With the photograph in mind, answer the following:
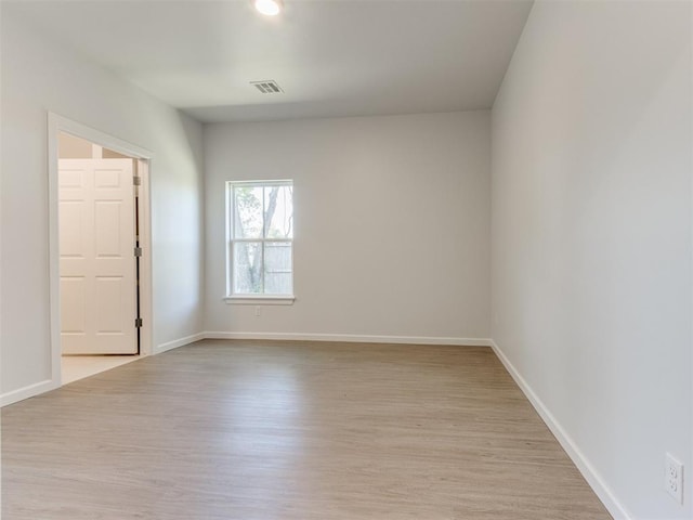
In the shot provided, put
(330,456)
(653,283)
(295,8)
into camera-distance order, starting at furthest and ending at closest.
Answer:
1. (295,8)
2. (330,456)
3. (653,283)

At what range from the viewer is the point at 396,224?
4898 millimetres

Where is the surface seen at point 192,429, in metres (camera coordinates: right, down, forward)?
(-0.92, 1.01, 2.36)

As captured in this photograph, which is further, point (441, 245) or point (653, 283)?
point (441, 245)

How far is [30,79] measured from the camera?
293 cm

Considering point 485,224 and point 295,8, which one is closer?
point 295,8

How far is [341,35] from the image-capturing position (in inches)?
121

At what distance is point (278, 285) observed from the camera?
17.1ft

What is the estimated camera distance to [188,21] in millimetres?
2891

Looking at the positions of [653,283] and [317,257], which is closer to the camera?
[653,283]

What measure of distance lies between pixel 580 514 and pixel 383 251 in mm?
3585

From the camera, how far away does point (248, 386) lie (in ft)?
10.5

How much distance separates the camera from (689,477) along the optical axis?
1097mm

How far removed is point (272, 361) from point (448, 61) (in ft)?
10.7

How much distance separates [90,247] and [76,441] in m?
2.52

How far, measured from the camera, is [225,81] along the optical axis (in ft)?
12.9

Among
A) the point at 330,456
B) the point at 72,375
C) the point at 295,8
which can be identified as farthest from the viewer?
the point at 72,375

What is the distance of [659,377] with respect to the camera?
1.23 meters

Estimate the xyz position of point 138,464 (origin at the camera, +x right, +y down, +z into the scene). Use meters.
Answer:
(-1.02, 1.00, 1.94)

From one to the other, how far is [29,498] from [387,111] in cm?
450

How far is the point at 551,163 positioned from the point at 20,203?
11.7 ft

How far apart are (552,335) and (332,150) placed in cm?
355

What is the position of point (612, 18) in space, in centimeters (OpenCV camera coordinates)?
(104, -94, 156)
